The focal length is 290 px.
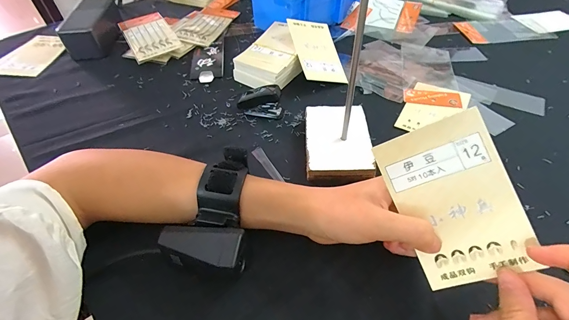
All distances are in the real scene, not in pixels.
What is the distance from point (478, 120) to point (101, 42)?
0.539 metres

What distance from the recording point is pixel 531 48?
0.473m

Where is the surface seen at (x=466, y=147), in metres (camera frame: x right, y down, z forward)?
(0.118, -0.008, 0.190)

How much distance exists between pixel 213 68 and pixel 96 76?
17.7cm

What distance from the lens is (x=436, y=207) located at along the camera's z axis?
203 mm

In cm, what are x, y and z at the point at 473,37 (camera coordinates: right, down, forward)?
(32.1, -20.8, 50.0)

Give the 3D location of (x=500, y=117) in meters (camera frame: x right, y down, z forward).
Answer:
(0.266, -0.052, 0.361)

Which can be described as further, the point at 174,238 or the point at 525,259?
the point at 174,238

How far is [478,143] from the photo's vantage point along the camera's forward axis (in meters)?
0.187

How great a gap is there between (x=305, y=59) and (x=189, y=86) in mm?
170

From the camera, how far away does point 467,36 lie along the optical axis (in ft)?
1.643

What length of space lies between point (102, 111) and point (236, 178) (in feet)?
0.871

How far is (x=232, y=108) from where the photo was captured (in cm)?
38.8

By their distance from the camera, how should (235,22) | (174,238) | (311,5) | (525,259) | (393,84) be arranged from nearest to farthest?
(525,259), (174,238), (393,84), (311,5), (235,22)

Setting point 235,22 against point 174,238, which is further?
point 235,22

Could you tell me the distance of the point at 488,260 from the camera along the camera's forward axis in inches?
7.66

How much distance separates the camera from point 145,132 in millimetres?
361

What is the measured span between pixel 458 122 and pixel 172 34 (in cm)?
45.1

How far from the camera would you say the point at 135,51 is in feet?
1.513

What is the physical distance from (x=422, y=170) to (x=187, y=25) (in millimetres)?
486

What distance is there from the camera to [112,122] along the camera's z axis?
0.370 metres

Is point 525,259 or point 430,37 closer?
point 525,259

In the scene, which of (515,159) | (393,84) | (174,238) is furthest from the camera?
(393,84)
